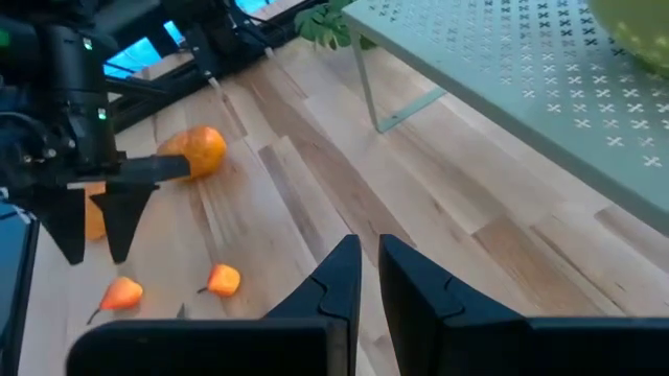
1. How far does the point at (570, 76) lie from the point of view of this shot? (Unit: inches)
7.2 in.
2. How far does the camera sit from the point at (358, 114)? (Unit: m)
Looks like 0.440 m.
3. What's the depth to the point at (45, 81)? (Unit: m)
Roughly 0.264 m.
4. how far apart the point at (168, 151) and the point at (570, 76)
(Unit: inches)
Straight line: 15.9 in.
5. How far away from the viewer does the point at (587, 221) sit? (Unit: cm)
28.5 cm, roughly.
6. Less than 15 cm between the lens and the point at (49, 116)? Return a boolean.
false
